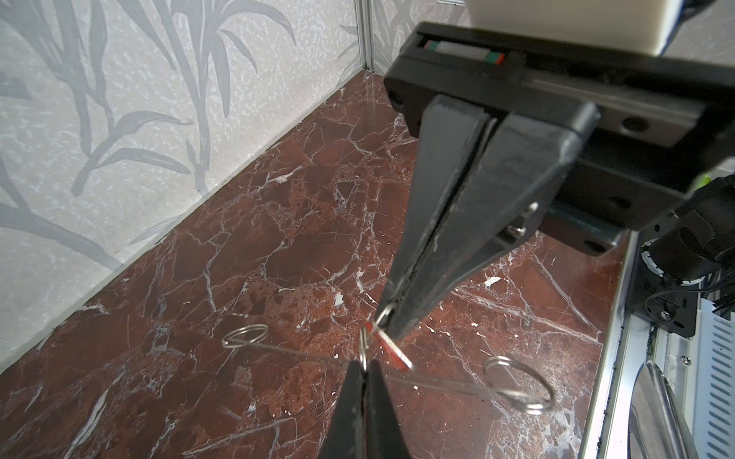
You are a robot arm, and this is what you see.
Who's farther from the camera here, the spot at pixel <312, 186> or the spot at pixel <278, 246>?
the spot at pixel <312, 186>
Who's farther from the camera here, the spot at pixel <371, 125> or the spot at pixel <90, 212>?
the spot at pixel <371, 125>
Who's farther from the camera here, the spot at pixel <252, 421> or the spot at pixel <263, 49>?
the spot at pixel <263, 49>
How far does the camera sit from the spot at pixel <620, 342>? Roughly is fine.
14 in
